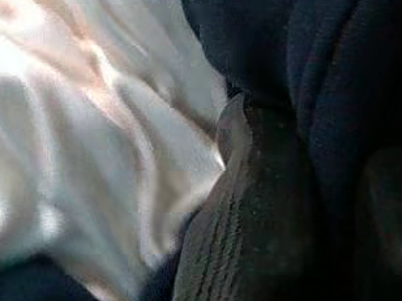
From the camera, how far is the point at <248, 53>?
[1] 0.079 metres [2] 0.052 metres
[1]
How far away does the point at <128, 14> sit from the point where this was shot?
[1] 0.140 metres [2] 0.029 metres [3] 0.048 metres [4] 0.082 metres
[1]
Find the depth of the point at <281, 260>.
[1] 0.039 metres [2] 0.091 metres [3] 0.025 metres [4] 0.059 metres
[4]
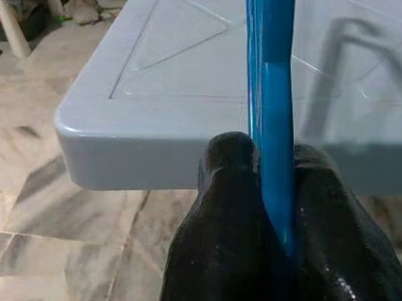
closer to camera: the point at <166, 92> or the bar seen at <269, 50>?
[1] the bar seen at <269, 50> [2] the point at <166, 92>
[1]
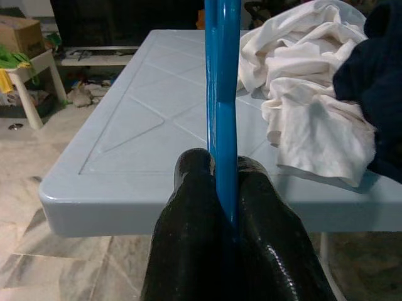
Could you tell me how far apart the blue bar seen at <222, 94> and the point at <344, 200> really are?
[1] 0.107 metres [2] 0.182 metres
[2]
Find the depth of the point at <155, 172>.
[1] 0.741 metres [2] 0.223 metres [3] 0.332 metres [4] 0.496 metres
[2]
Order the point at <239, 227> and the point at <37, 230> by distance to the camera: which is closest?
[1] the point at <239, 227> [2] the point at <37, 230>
[1]
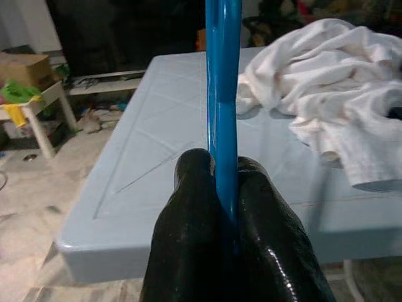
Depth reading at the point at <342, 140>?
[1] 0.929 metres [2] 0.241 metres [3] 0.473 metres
[2]
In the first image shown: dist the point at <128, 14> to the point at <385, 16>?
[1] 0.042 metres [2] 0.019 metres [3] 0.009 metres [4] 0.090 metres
[4]
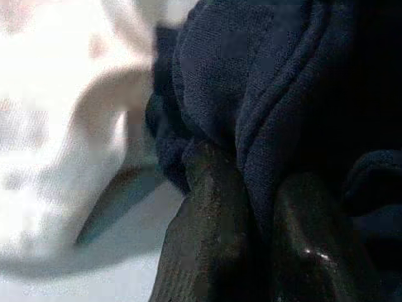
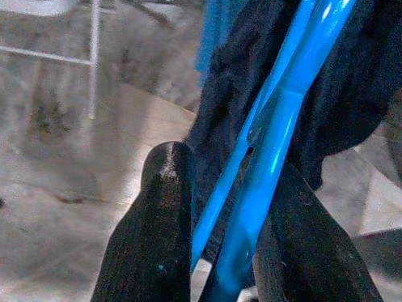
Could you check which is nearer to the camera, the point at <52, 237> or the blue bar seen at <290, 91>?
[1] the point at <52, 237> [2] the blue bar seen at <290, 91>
[2]
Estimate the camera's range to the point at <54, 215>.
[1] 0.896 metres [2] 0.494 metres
[1]
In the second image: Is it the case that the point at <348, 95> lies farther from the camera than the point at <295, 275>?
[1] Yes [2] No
[1]
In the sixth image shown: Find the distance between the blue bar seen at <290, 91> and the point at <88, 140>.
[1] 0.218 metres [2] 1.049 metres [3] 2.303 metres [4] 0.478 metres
[2]
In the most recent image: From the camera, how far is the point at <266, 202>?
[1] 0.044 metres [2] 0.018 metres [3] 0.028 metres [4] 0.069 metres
[4]
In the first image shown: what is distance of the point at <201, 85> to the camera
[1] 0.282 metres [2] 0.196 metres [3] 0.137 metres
[3]
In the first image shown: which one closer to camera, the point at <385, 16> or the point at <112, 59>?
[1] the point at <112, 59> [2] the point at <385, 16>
[2]
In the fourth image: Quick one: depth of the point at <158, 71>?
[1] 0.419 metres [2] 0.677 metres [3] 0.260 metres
[2]
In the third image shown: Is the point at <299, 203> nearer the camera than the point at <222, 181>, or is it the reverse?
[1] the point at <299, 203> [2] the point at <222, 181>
[2]
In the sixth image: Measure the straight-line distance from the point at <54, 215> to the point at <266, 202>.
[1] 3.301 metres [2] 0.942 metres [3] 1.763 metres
[2]
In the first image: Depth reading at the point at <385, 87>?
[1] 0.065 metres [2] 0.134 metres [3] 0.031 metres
[1]
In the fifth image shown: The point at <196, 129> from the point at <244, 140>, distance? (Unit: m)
0.016 metres
